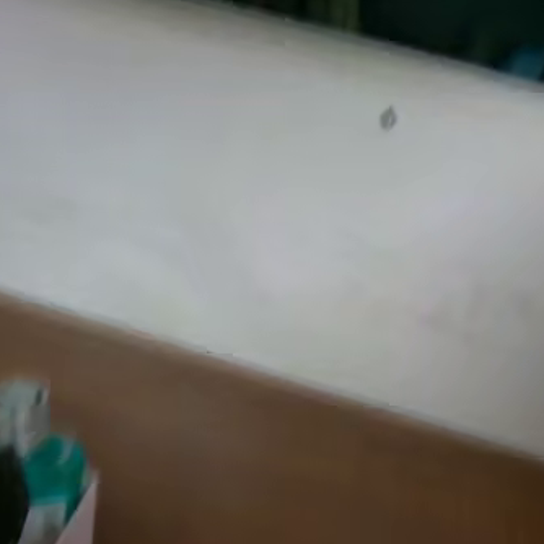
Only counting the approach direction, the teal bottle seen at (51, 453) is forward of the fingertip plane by 17 cm.
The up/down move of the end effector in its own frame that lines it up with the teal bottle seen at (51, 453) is 16 cm down.
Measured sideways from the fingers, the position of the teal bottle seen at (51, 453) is 14 cm left.
